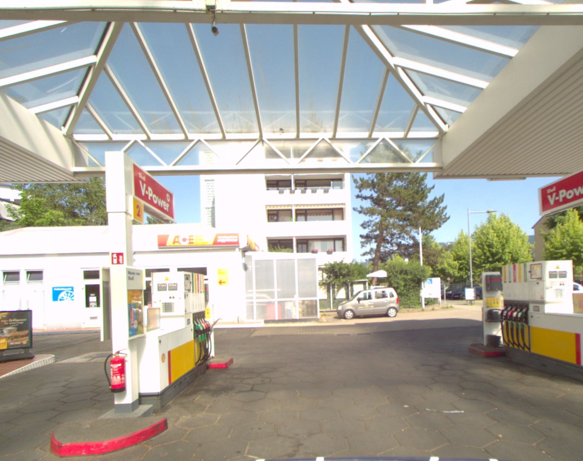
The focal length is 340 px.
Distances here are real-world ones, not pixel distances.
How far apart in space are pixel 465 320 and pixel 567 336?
10.8m

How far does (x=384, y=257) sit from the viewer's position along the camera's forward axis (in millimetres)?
34132

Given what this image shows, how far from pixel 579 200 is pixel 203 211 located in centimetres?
3139

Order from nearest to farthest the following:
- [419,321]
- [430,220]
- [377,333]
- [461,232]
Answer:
[377,333] → [419,321] → [430,220] → [461,232]

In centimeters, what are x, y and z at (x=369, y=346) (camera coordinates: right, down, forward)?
(242, 350, 972)

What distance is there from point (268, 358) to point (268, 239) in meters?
21.5

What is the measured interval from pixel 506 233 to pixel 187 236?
2797 centimetres

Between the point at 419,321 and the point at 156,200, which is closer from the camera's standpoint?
the point at 156,200

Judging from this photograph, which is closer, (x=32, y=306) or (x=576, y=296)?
(x=576, y=296)

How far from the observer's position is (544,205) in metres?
5.79

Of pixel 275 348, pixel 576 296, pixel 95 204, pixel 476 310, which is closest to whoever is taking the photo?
pixel 95 204

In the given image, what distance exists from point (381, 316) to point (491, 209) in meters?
19.9

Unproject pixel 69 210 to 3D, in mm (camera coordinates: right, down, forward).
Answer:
(-22961, -1731, 38538)

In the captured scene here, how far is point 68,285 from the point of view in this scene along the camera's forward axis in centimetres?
1658

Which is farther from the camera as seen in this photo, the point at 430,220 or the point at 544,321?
the point at 430,220

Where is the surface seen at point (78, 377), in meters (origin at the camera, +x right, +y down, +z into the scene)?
(-4.54, 3.18, 7.28)

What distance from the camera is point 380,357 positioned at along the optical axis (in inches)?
311

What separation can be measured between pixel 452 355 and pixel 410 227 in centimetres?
2103

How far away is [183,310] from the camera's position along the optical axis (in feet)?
18.7

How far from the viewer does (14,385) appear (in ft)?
22.7

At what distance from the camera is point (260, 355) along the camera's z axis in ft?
29.5

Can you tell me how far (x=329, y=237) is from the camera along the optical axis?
97.5 ft

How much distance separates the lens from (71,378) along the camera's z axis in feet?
23.6
